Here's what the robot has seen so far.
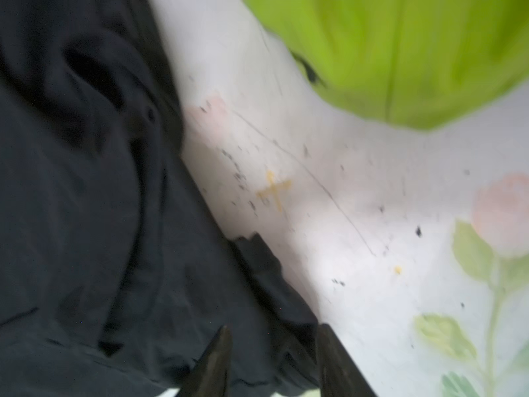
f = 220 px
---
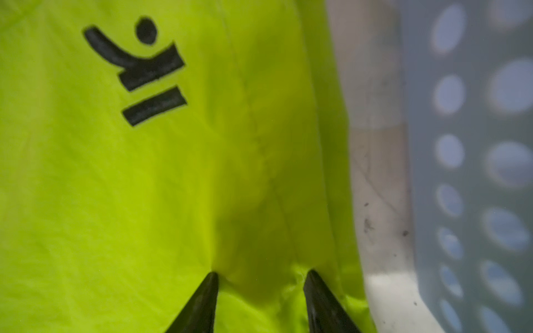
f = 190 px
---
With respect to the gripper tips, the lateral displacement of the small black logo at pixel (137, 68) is 0.05 meters to the left.
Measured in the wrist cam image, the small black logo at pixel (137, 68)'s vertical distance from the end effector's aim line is 0.09 meters up.
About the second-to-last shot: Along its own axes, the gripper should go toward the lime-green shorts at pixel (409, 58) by 0.03 meters to the right and 0.09 meters up.
